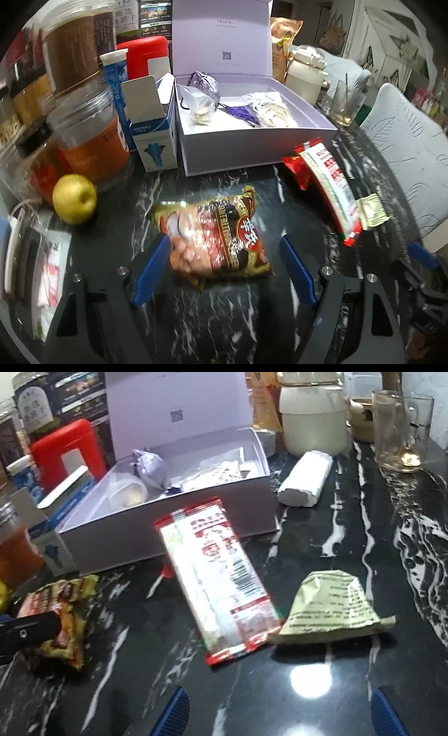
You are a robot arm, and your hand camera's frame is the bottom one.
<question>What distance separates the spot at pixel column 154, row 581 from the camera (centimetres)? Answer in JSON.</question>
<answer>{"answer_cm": 27.4}</answer>
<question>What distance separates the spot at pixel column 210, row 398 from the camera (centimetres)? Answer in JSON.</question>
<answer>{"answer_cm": 43.1}</answer>
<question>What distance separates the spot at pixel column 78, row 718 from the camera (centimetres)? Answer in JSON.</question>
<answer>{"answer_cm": 17.3}</answer>
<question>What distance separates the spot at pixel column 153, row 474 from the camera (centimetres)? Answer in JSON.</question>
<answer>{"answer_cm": 41.2}</answer>
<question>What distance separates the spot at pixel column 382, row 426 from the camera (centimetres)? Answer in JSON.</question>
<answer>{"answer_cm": 34.1}</answer>
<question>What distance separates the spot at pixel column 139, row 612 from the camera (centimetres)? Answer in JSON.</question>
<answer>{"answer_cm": 24.4}</answer>
